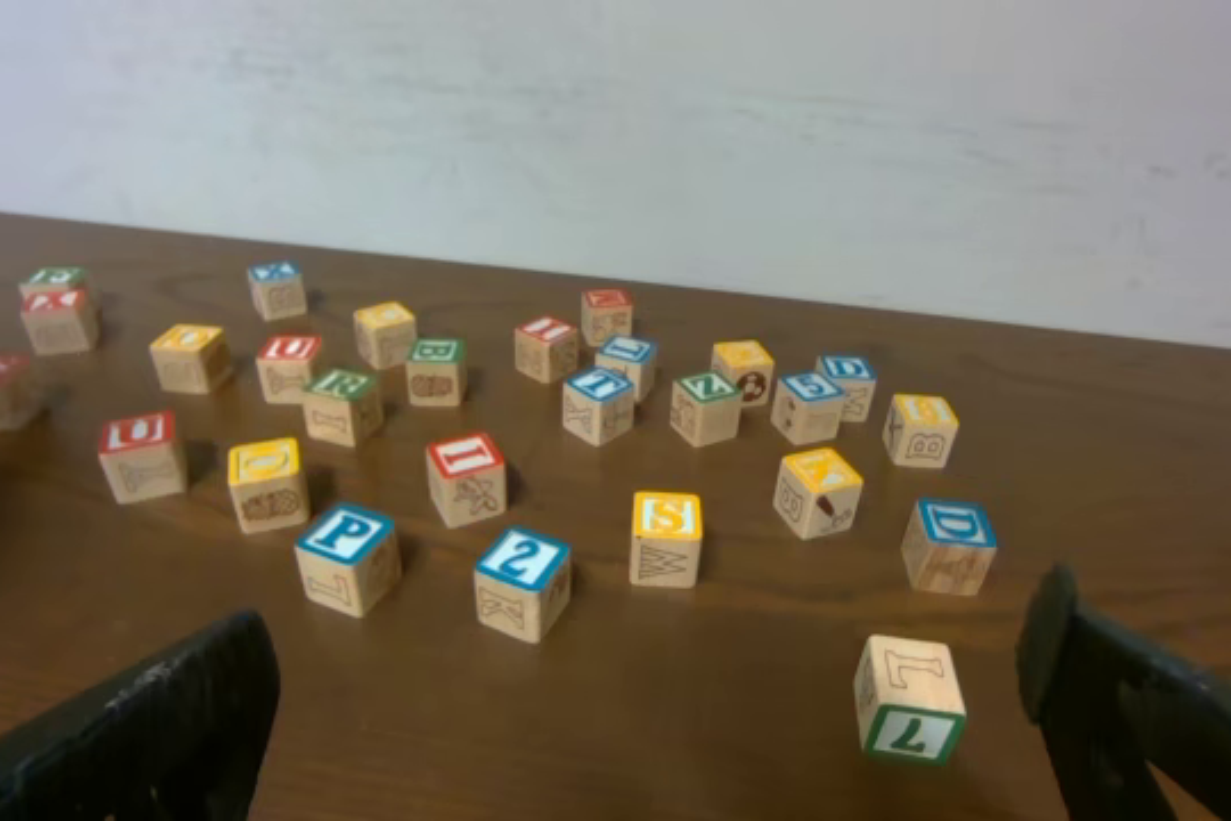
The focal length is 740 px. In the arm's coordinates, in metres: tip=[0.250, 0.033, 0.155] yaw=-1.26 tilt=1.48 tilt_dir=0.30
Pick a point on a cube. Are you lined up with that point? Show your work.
Cube: pixel (906, 683)
Going straight down, the gripper lands: below the picture
Gap right in the picture ≈ 0.098 m
Gap up in the picture ≈ 0.112 m
Picture right, in the arm's axes = (cos(yaw), sin(yaw)) = (cos(-1.26), sin(-1.26)) = (0.306, -0.952)
Picture up, in the arm's axes = (-sin(yaw), cos(yaw)) = (0.952, 0.306)
Move = gap right · picture right + gap up · picture up = 0.098 · (0.306, -0.952) + 0.112 · (0.952, 0.306) = (0.137, -0.059) m
Goal = tip + move = (0.250, 0.033) + (0.137, -0.059) = (0.387, -0.026) m
Length of the move = √(0.137² + (-0.059)²) = 0.149 m
Lined up (within 0.02 m)? 0.149 ≥ 0.02, so no
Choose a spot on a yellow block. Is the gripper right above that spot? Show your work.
Yellow block: pixel (263, 459)
Going straight down, the gripper lands: below the picture
Gap right in the picture ≈ -0.172 m
Gap up in the picture ≈ 0.218 m
Picture right, in the arm's axes = (cos(yaw), sin(yaw)) = (cos(-1.26), sin(-1.26)) = (0.306, -0.952)
Picture up, in the arm's axes = (-sin(yaw), cos(yaw)) = (0.952, 0.306)
Move = gap right · picture right + gap up · picture up = -0.172 · (0.306, -0.952) + 0.218 · (0.952, 0.306) = (0.155, 0.230) m
Goal = tip + move = (0.250, 0.033) + (0.155, 0.230) = (0.405, 0.263) m
Length of the move = √(0.155² + 0.230²) = 0.277 m
Lined up (within 0.02 m)? 0.277 ≥ 0.02, so no
